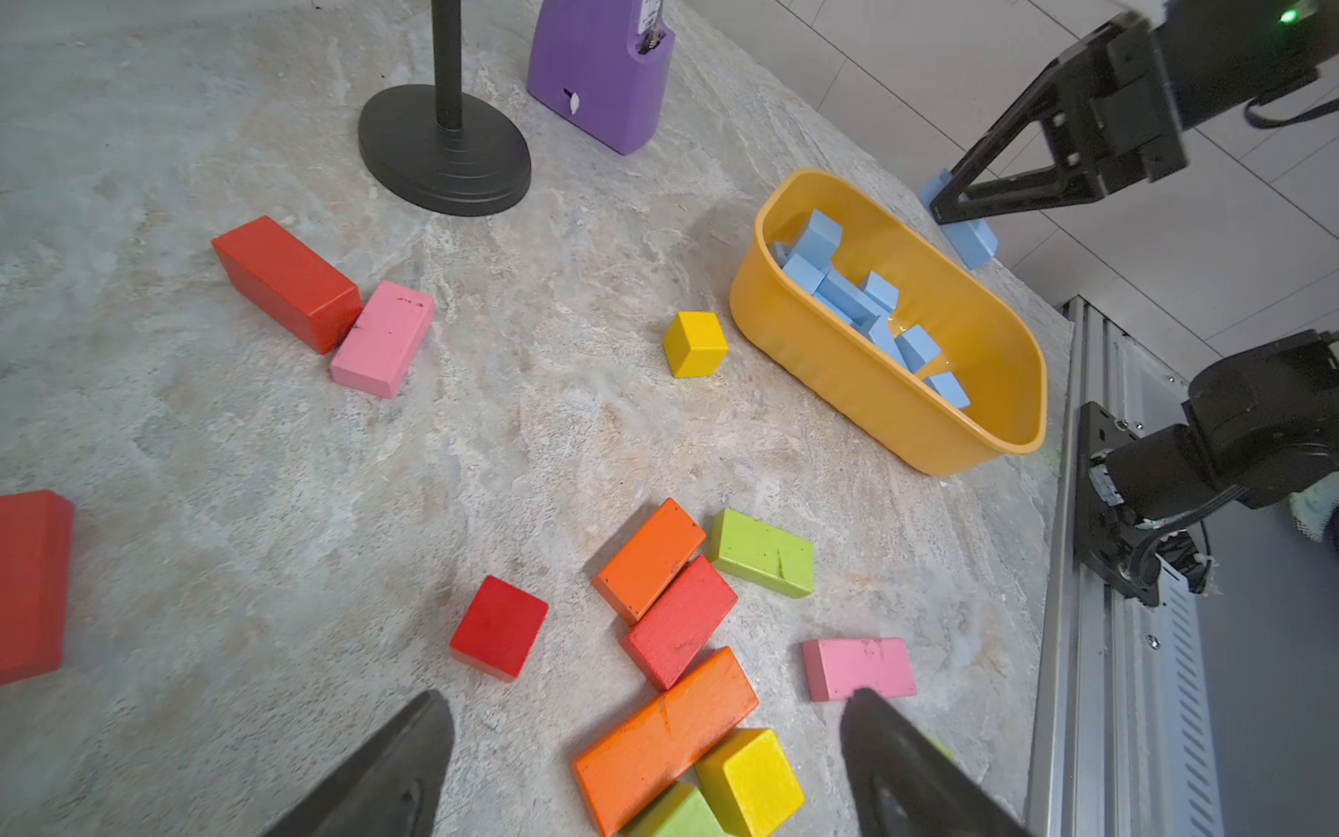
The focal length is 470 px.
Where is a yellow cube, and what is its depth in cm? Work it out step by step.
Location: (694, 338)
Edges: (664, 344), (727, 344)
Apparent size = 727 - 664 = 63 px
Real size ≈ 4.1 cm
Depth = focal length · real size / apparent size = 470 · 4.1 / 63 = 30.6 cm
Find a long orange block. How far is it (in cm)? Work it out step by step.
Location: (634, 762)
Edges: (585, 803), (748, 680)
Apparent size = √((748 - 585)² + (803 - 680)²) = 204 px
Real size ≈ 8.4 cm
Depth = focal length · real size / apparent size = 470 · 8.4 / 204 = 19.4 cm
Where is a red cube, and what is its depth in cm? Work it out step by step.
Location: (504, 617)
Edges: (466, 613), (532, 646)
Apparent size = √((532 - 466)² + (646 - 613)²) = 74 px
Real size ≈ 2.8 cm
Depth = focal length · real size / apparent size = 470 · 2.8 / 74 = 17.8 cm
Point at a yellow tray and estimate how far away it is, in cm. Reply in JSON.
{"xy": [946, 440], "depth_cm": 30.9}
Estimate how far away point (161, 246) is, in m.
0.235
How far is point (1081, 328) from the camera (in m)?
0.541
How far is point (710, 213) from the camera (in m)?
0.402
